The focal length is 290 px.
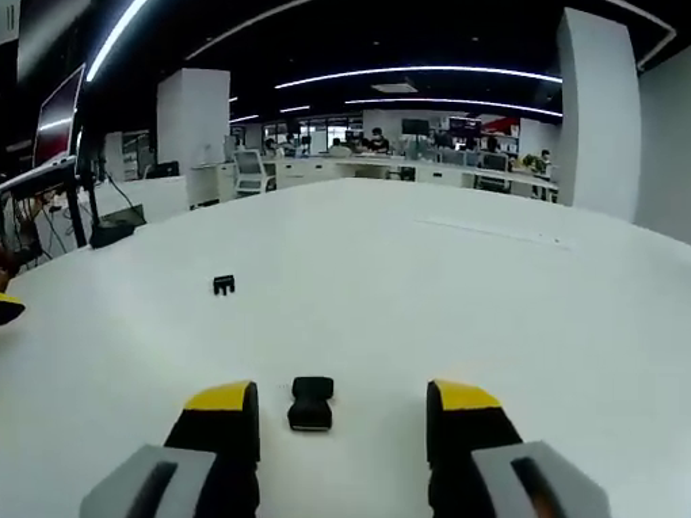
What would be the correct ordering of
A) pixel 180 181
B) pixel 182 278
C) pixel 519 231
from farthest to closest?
1. pixel 180 181
2. pixel 519 231
3. pixel 182 278

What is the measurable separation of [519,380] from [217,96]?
5.492 m

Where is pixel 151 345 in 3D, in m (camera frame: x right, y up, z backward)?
(-0.136, -0.060, -0.160)

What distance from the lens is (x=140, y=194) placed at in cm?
160.2

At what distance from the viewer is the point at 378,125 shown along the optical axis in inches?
207.28

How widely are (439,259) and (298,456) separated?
0.250 meters

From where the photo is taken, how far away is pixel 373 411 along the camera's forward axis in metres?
0.124

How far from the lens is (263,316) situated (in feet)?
0.658

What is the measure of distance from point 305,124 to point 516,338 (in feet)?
19.780

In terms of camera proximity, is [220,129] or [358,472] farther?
[220,129]

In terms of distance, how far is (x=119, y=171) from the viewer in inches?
151.66

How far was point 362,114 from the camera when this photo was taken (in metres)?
5.240

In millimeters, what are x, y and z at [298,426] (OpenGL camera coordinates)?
(-21, -73, -109)

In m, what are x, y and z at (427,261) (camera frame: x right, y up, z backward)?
(0.087, -0.002, -0.295)

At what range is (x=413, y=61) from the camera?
3798 millimetres

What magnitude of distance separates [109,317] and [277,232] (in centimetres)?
25.7

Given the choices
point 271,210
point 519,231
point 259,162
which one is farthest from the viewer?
point 259,162

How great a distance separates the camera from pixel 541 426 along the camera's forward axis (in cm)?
9.9

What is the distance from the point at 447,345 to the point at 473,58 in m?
4.780

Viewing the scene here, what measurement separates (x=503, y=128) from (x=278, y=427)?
583.6 cm

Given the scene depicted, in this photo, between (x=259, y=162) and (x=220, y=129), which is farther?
(x=220, y=129)

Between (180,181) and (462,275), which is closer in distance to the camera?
(462,275)

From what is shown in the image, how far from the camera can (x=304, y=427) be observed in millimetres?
110
